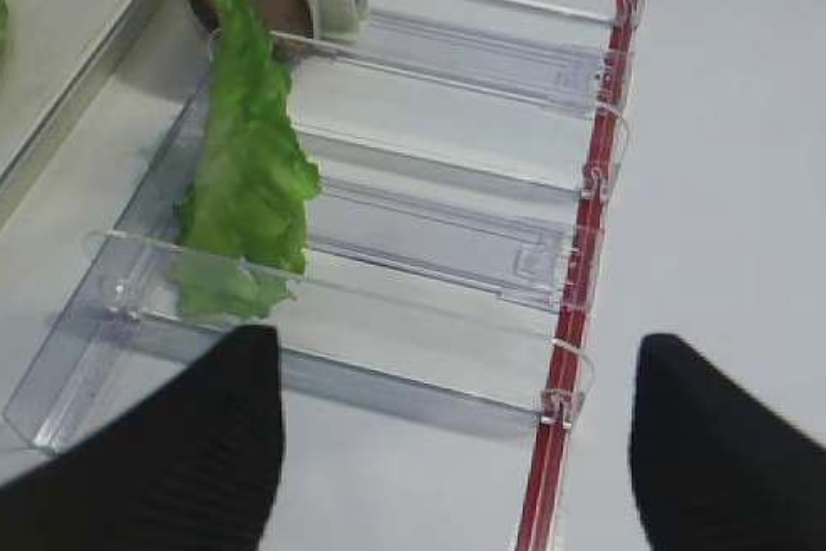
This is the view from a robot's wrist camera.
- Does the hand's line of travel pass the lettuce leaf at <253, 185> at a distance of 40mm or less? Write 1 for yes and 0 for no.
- 0
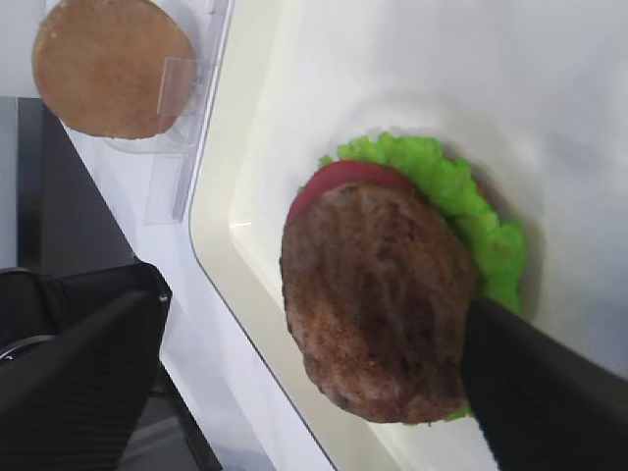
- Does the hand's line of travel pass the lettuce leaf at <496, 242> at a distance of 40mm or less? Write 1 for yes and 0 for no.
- 0
